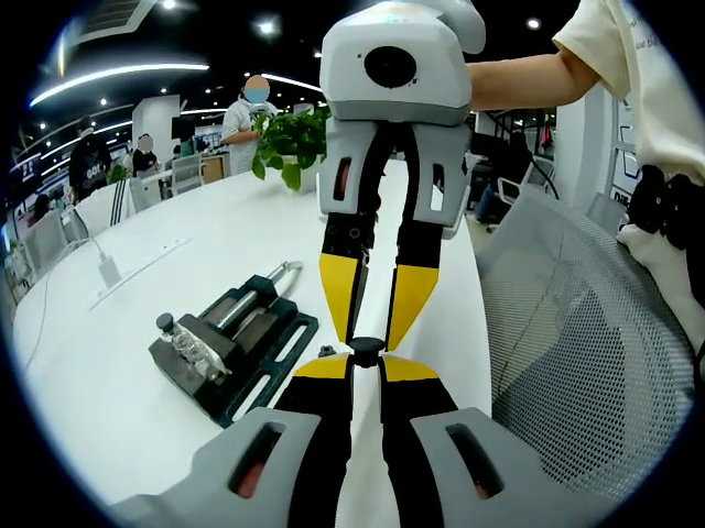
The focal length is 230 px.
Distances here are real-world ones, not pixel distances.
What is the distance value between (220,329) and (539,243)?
1.256 ft

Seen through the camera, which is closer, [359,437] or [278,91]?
[359,437]

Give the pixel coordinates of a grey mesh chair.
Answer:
[573,329]

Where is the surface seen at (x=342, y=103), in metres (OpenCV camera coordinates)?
(-0.010, -0.080, 0.104)

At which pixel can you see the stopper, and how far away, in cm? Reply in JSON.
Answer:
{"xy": [366, 348], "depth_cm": 11.5}

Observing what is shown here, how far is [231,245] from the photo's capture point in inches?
15.63

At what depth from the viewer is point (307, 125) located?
63.1 cm

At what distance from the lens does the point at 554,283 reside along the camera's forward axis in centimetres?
19.9

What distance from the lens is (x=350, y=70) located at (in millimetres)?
82

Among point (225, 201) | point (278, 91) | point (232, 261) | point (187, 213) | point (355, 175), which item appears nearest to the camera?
point (355, 175)

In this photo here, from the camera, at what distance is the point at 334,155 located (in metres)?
0.12

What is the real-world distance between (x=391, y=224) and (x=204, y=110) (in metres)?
6.37

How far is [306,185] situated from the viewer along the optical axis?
2.361ft

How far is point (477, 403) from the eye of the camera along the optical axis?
0.16 metres

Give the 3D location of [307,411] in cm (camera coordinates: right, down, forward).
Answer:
(-1.8, 5.1, 6.2)

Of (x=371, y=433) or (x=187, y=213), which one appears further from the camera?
(x=187, y=213)

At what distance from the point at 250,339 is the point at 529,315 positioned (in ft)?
0.97

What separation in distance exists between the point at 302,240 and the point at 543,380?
1.383 ft

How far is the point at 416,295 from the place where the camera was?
108 millimetres
